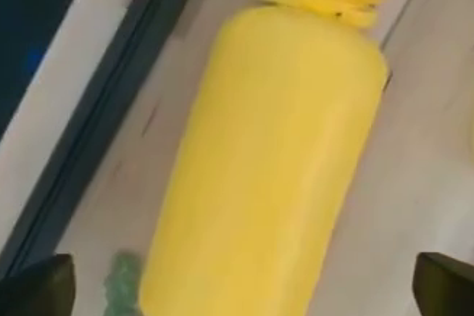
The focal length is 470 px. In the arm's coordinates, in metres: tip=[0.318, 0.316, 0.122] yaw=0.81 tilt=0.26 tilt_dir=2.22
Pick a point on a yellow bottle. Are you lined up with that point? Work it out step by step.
Yellow bottle: pixel (296, 74)
Spot straight below the gripper: (231, 229)
Offset right in the image: about 0.023 m
Offset up in the image: about 0.055 m
Image right, in the arm's axes = (cos(yaw), sin(yaw)) = (cos(0.81), sin(0.81)) = (0.689, 0.724)
Image up, in the arm's axes = (-sin(yaw), cos(yaw)) = (-0.724, 0.689)
Move = offset right * image right + offset up * image up = 0.023 * (0.689, 0.724) + 0.055 * (-0.724, 0.689) = (-0.024, 0.055) m
Target = tip + move = (0.318, 0.316) + (-0.024, 0.055) = (0.294, 0.371) m
Length of the move = sqrt((-0.024)^2 + 0.055^2) = 0.060 m
Lined up (within 0.02 m)? 0.060 >= 0.02, so no
